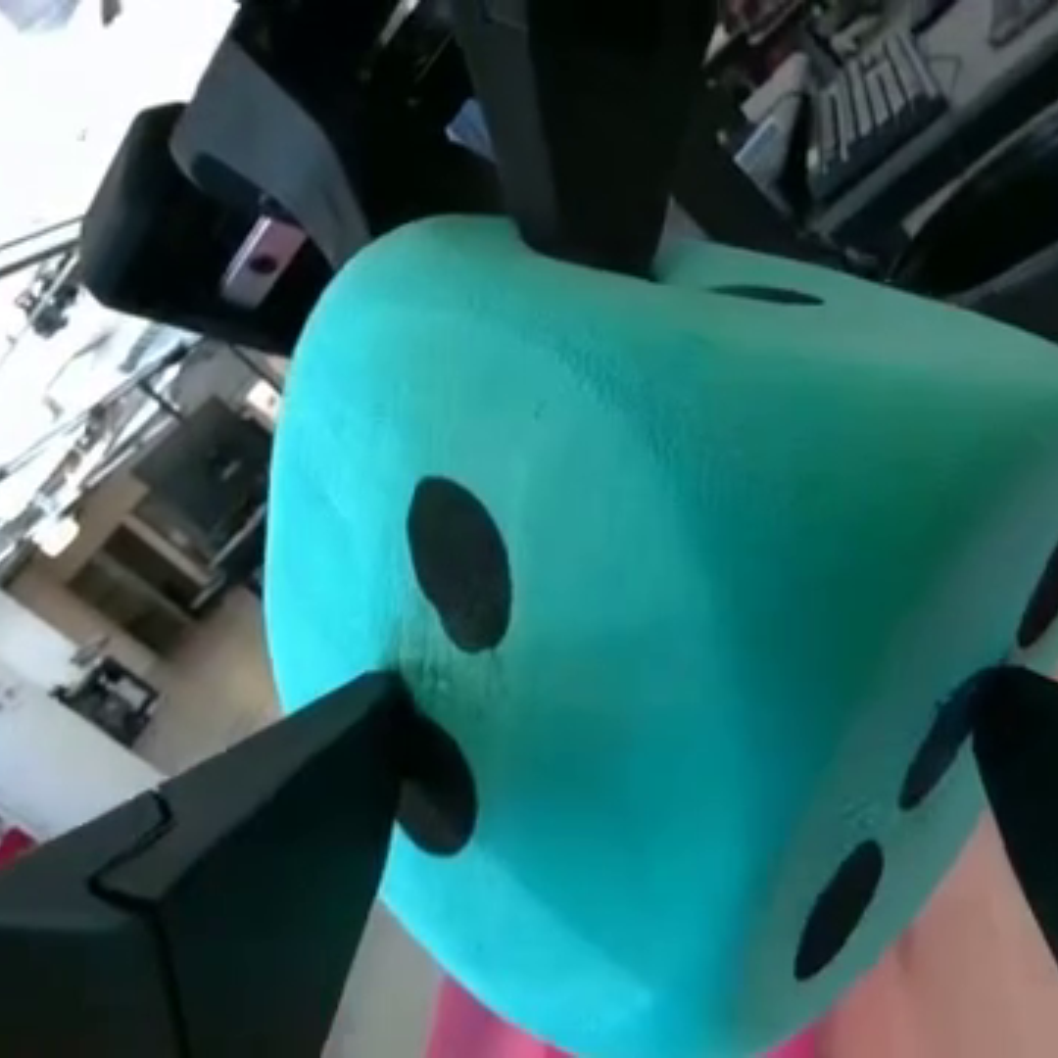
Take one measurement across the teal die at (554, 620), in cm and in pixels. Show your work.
Real size: about 8.1 cm
Edges: (269, 537), (961, 738)
Apparent size = sqrt((961 - 269)^2 + (738 - 537)^2) = 721 px
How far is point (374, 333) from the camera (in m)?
0.10
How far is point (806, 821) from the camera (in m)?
0.08
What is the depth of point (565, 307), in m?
0.09
